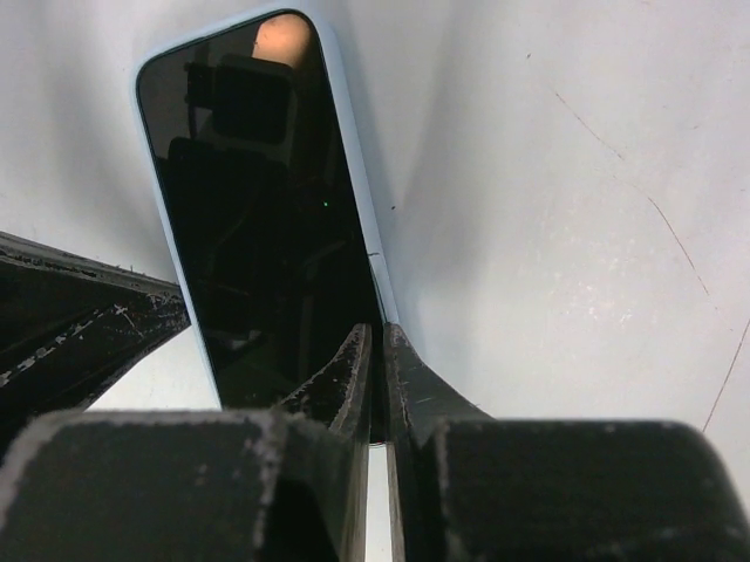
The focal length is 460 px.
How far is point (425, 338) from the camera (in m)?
0.161
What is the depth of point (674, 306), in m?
0.140
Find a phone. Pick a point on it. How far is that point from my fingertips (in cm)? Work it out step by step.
Where the fingertips would meet: pixel (376, 336), depth ≈ 14.9 cm
Phone: pixel (264, 198), depth ≈ 15.1 cm
Ahead = object depth − fingertip depth = 15.1 − 14.9 = 0.2 cm
Right of the fingertips ≈ -3.7 cm
Down from the fingertips ≈ -4.5 cm
Straight-line distance = √(ahead² + right² + down²) = √(0.2² + (-3.7)² + (-4.5)²) = 5.8 cm
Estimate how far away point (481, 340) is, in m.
0.156
